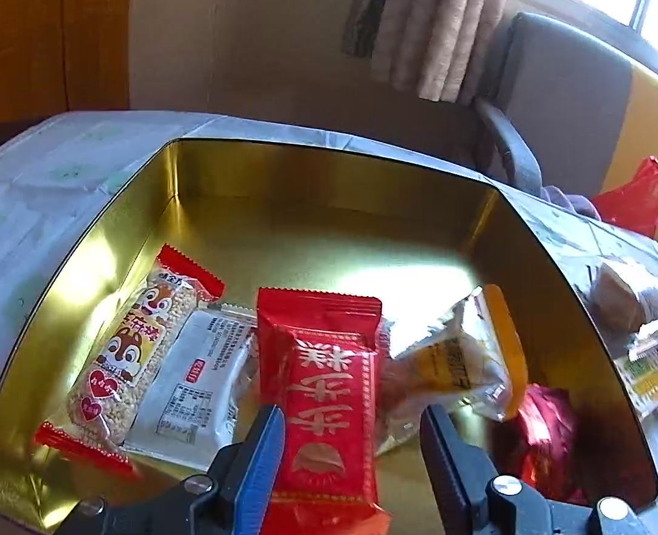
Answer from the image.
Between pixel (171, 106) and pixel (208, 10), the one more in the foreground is pixel (208, 10).
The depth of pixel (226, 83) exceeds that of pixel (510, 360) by 46.3 inches.
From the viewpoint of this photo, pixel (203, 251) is 9.8 inches away.
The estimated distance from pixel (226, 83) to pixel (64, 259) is 56.4 inches.
